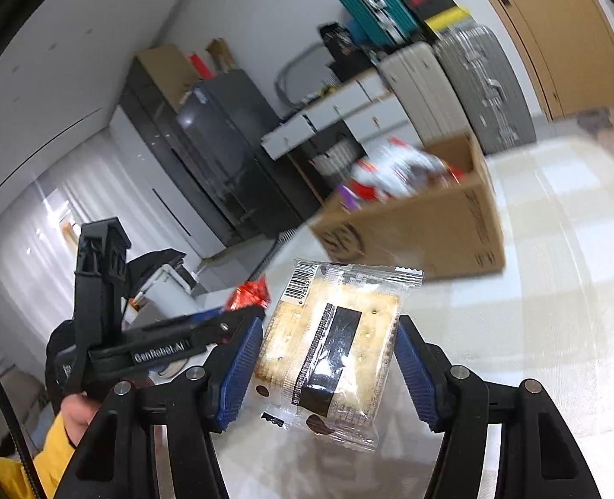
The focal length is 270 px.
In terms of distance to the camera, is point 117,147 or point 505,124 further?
point 117,147

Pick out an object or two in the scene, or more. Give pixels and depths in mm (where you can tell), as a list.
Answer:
- box [422, 229]: 246 mm
- clear-wrapped cracker pack [329, 345]

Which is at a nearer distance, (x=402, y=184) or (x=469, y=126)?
(x=402, y=184)

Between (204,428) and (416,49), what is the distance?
1619mm

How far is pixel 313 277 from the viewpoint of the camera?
135 millimetres

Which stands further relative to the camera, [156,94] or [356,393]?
[156,94]

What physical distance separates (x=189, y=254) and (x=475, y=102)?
3.87m

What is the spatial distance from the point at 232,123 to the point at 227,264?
5.492 feet

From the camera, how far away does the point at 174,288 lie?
1063mm

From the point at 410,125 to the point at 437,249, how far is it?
4.785 ft

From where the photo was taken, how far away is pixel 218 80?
1.97 m

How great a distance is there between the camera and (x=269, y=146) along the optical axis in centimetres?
202.4

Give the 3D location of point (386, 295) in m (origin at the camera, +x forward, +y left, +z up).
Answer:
(0.119, -0.037, -0.021)

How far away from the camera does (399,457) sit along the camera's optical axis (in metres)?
0.15

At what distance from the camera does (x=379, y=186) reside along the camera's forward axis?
0.891 feet

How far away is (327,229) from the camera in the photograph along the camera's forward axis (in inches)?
12.44

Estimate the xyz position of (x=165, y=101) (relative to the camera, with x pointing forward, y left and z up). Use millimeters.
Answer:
(2197, 1518, 1559)

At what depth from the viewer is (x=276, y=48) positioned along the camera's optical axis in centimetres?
188.9
